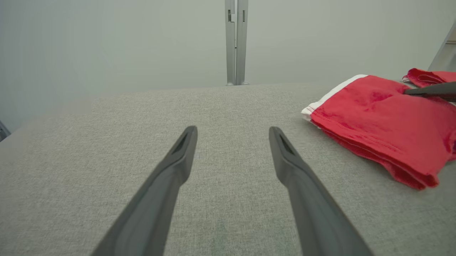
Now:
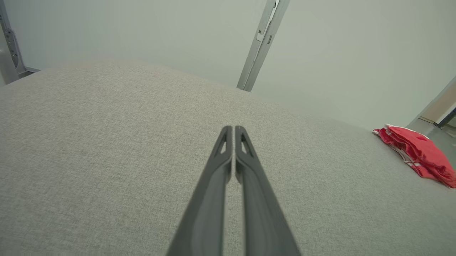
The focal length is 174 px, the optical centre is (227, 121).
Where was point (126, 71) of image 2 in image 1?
[79, 116]
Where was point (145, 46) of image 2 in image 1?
[116, 74]
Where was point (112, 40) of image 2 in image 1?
[83, 80]
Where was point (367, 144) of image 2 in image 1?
hidden
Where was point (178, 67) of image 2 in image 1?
[158, 84]
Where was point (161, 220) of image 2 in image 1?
out of view
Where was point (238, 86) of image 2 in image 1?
[228, 80]
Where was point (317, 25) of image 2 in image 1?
out of view
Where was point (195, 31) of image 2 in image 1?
[160, 38]
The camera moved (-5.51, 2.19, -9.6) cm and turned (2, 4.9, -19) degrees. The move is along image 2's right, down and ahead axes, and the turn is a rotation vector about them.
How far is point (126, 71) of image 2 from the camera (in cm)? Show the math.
Same point in image 1: (79, 116)
Lens distortion: too large to triangulate
Depth ≈ 38.5 cm
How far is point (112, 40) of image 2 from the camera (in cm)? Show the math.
Same point in image 1: (83, 80)
Lens distortion: too large to triangulate
Depth ≈ 71.3 cm
